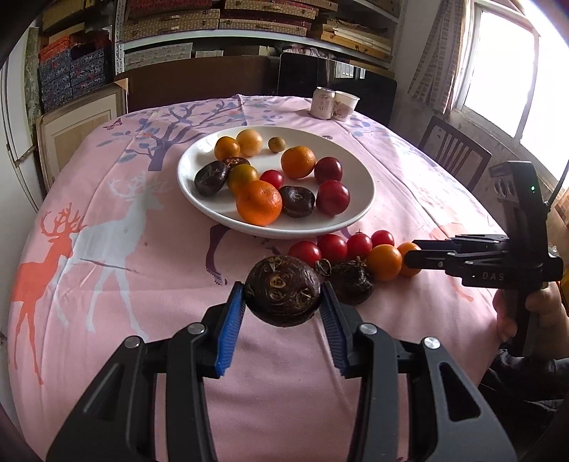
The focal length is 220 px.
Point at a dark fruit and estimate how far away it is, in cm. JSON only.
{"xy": [281, 292], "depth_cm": 10.7}
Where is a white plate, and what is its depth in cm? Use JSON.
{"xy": [220, 206], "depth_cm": 23.5}
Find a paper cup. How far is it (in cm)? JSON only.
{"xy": [344, 101], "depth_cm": 52.1}
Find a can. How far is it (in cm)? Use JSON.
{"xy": [323, 98], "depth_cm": 51.1}
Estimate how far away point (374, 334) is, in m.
0.069
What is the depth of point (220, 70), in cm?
92.6
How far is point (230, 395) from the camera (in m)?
0.118
